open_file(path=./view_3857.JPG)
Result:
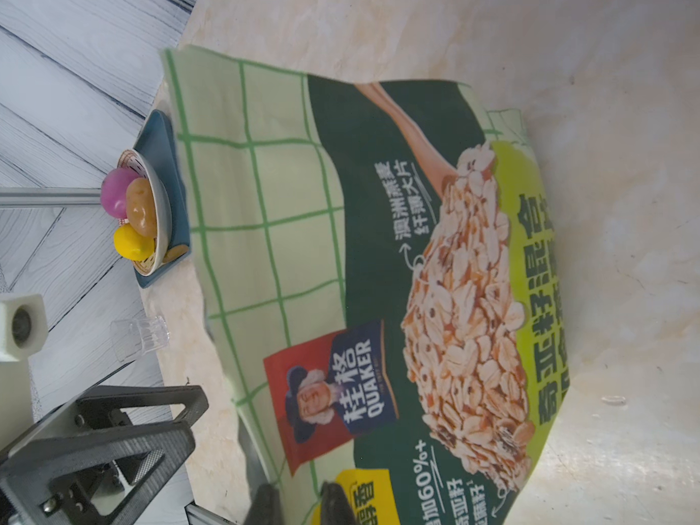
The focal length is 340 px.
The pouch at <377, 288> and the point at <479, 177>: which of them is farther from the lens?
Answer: It would be the point at <479, 177>.
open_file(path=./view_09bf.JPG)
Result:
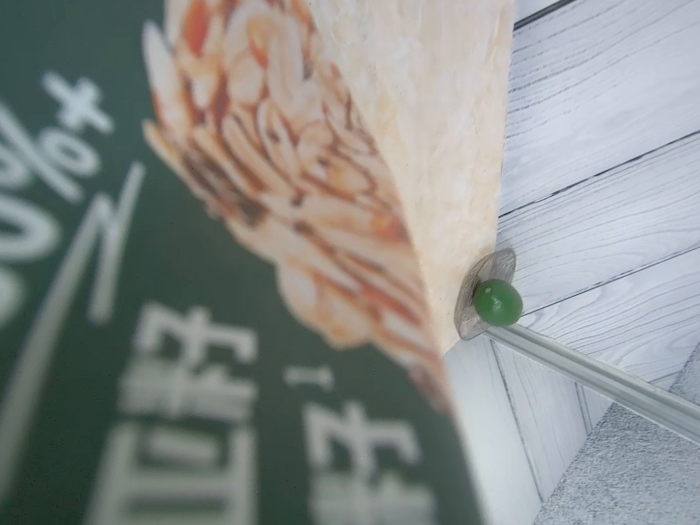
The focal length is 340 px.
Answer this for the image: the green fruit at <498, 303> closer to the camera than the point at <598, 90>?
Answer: No.
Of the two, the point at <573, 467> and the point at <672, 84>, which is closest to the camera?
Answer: Going with the point at <672, 84>.
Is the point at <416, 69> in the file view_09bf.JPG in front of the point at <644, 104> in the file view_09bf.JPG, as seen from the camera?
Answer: Yes.
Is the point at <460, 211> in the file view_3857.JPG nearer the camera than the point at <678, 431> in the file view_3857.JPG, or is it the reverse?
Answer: Going with the point at <460, 211> in the file view_3857.JPG.
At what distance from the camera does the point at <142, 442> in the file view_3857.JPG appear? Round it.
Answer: It's 15cm away.
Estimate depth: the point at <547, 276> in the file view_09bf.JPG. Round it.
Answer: 57cm, roughly.
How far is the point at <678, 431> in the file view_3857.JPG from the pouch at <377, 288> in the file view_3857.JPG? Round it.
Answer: Close to 19cm.
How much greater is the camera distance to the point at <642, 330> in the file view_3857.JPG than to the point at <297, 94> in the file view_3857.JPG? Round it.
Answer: By about 9cm.
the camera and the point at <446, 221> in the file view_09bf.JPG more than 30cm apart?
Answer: Yes.
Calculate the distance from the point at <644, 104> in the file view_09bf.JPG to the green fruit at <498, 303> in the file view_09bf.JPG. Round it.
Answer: I'd say 26cm.
